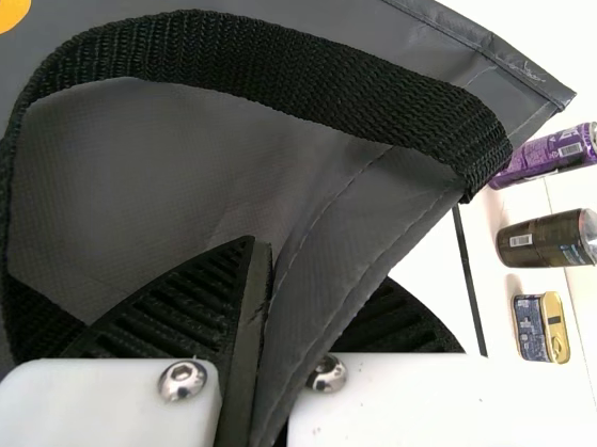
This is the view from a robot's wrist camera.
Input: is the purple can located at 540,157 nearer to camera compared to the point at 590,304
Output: Yes
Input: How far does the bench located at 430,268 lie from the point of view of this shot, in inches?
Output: 20.3in
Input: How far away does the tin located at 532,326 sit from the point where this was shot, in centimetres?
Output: 58.5cm
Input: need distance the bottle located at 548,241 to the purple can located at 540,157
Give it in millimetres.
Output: 116mm
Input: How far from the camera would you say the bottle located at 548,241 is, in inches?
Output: 21.9in
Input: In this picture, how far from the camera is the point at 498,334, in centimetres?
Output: 57.3cm
